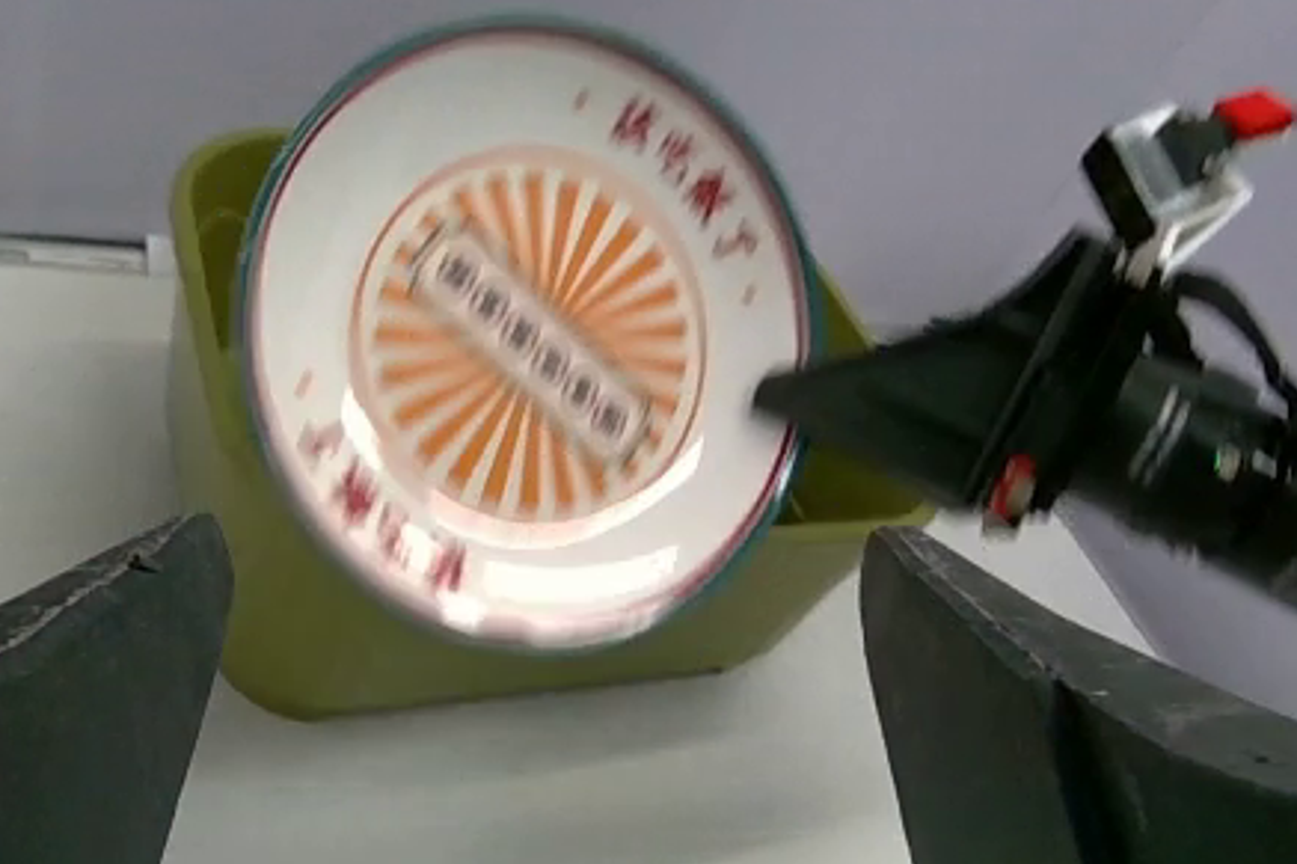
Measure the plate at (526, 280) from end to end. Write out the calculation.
True size ≈ 18.7 cm
Edges: (467, 641), (578, 24)
Apparent size = √((578 − 467)² + (641 − 24)²) = 627 px
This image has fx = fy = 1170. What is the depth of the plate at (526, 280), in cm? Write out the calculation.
Depth = focal length × true size ÷ apparent size = 1170 × 18.7 ÷ 627 = 34.9 cm
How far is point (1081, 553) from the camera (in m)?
0.914
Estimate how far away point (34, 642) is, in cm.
10.1
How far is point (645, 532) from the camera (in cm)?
37.2
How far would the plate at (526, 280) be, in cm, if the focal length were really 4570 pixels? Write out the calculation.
Depth = focal length × true size ÷ apparent size = 4570 × 18.7 ÷ 627 = 136.3 cm
